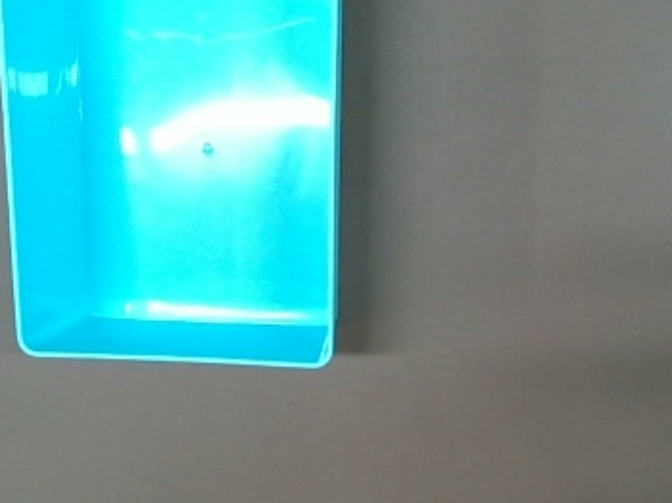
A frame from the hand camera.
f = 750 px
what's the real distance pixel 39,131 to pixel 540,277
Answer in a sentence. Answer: Pixel 39,131 and pixel 540,277 sit about 419 millimeters from each other.
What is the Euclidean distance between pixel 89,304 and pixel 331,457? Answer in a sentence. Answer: The real-world distance between pixel 89,304 and pixel 331,457 is approximately 254 millimeters.
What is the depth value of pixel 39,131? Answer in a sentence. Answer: The camera is separated from pixel 39,131 by 606 millimeters.
